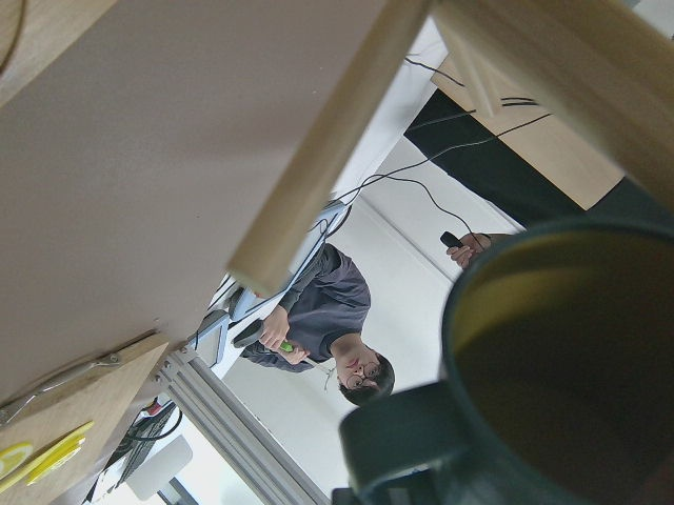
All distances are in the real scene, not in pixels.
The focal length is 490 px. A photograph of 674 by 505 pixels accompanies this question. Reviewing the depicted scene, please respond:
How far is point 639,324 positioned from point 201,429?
558 millimetres

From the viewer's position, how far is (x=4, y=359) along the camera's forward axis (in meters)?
0.337

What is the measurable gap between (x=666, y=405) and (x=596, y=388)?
0.070 feet

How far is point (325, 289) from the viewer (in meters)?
1.739

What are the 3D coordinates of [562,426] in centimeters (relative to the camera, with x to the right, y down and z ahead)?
(7.7, 5.8, 16.6)

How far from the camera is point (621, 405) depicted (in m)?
0.159

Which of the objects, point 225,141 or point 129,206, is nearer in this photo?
point 129,206

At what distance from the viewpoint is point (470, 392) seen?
16.9 cm

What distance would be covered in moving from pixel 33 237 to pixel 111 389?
0.918 feet

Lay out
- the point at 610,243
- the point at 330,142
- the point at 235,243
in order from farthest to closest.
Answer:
1. the point at 235,243
2. the point at 610,243
3. the point at 330,142

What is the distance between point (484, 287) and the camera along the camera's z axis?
0.478 ft

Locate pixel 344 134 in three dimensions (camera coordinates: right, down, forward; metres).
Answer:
(0.001, -0.022, 0.090)

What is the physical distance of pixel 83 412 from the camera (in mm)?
485

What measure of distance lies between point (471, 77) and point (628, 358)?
4.09 inches

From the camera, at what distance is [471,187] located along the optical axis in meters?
1.398

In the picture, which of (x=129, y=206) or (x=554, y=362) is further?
(x=129, y=206)

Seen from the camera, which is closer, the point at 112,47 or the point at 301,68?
the point at 112,47

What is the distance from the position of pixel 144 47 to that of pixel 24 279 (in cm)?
15.8

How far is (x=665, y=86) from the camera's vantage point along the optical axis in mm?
95

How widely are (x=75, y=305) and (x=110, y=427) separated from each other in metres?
0.311

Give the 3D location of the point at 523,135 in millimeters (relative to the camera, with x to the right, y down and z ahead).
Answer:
(352, -228, 927)

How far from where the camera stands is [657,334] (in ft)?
0.469

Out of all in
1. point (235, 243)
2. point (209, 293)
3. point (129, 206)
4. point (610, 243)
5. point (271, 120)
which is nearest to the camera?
point (610, 243)
